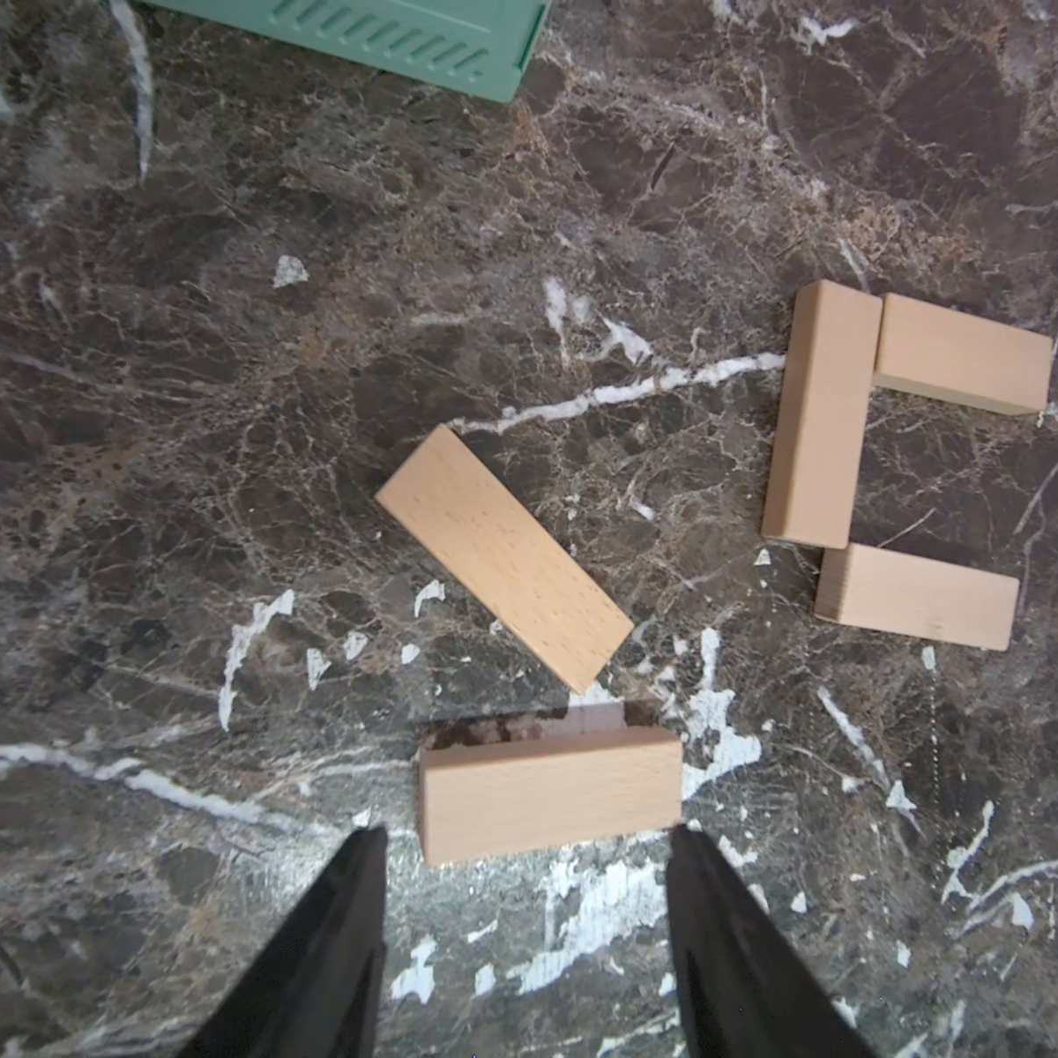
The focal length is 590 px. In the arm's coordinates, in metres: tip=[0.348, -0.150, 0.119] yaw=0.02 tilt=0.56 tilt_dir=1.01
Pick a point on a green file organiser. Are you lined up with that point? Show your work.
Green file organiser: pixel (463, 46)
Going straight down, the gripper lands at: (427, 689)
Offset right in the picture ≈ 0.008 m
Offset up in the picture ≈ 0.180 m
Picture right, in the arm's axes = (cos(yaw), sin(yaw)) = (cos(0.02), sin(0.02)) = (1.000, 0.020)
Picture up, in the arm's axes = (-sin(yaw), cos(yaw)) = (-0.020, 1.000)
Move = offset right * picture right + offset up * picture up = 0.008 * (1.000, 0.020) + 0.180 * (-0.020, 1.000) = (0.004, 0.180) m
Goal = tip + move = (0.348, -0.150) + (0.004, 0.180) = (0.352, 0.030) m
Distance to move = sqrt(0.004^2 + 0.180^2) = 0.180 m
Lined up (within 0.02 m)? 0.180 >= 0.02, so no
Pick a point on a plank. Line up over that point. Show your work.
Plank: pixel (445, 497)
Going straight down, the gripper lands at: (427, 689)
Offset right in the picture ≈ 0.003 m
Offset up in the picture ≈ 0.059 m
Picture right, in the arm's axes = (cos(yaw), sin(yaw)) = (cos(0.02), sin(0.02)) = (1.000, 0.020)
Picture up, in the arm's axes = (-sin(yaw), cos(yaw)) = (-0.020, 1.000)
Move = offset right * picture right + offset up * picture up = 0.003 * (1.000, 0.020) + 0.059 * (-0.020, 1.000) = (0.002, 0.059) m
Goal = tip + move = (0.348, -0.150) + (0.002, 0.059) = (0.350, -0.091) m
Distance to move = sqrt(0.002^2 + 0.059^2) = 0.059 m
Lined up to begin with (within 0.02 m)? 0.059 >= 0.02, so no
